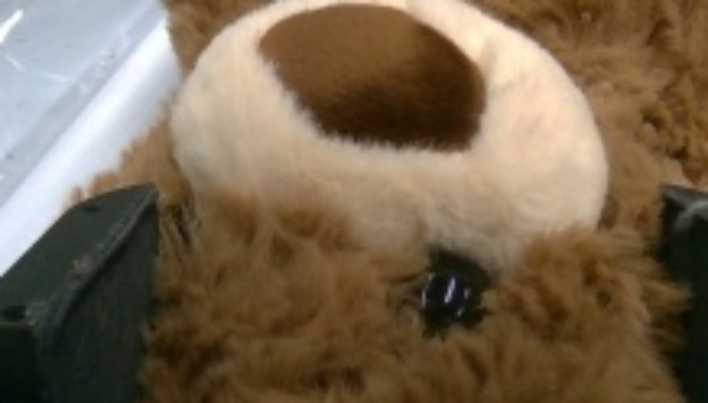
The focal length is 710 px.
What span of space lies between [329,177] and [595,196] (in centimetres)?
3.4

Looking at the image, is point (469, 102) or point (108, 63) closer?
point (469, 102)

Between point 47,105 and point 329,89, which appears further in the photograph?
point 47,105

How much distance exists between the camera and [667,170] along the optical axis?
0.112 metres

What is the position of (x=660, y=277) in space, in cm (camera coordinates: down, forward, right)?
(1.0, 9.3, 4.0)

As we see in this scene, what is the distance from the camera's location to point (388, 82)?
94 millimetres

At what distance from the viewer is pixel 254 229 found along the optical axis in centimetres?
9.1

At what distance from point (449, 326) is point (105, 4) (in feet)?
0.857

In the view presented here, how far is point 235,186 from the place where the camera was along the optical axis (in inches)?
3.68

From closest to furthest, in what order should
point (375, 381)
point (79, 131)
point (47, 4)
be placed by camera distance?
1. point (375, 381)
2. point (79, 131)
3. point (47, 4)

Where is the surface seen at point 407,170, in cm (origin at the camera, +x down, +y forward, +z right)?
(-0.4, 9.0, 0.7)

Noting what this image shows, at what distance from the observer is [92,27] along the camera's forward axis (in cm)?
28.7

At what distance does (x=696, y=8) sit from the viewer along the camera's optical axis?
0.434 ft

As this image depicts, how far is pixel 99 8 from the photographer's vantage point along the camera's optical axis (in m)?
0.295

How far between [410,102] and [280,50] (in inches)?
0.80

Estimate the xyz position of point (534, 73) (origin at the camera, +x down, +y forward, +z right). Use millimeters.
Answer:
(-17, 94, 24)

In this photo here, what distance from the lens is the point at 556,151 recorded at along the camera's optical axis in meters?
0.090

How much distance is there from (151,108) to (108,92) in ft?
0.067

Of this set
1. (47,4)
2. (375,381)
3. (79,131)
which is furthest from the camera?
(47,4)

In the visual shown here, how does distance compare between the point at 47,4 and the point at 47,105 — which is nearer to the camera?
the point at 47,105

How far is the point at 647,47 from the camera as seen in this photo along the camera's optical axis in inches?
5.31

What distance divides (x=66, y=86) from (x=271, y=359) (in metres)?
0.220

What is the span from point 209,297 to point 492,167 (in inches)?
1.53
